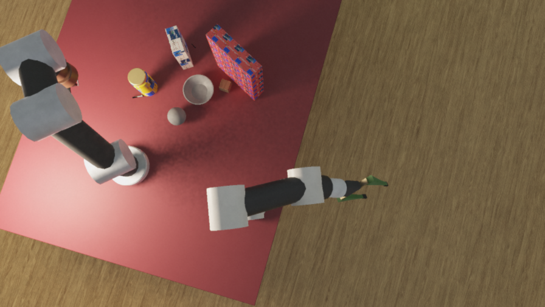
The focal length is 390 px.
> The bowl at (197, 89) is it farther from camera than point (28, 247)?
No
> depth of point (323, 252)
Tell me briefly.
The camera is 7.3 ft from point (323, 252).
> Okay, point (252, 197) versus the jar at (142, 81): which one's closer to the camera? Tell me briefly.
point (252, 197)
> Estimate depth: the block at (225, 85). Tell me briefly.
Around 4.8 ft.
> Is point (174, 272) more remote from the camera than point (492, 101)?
No
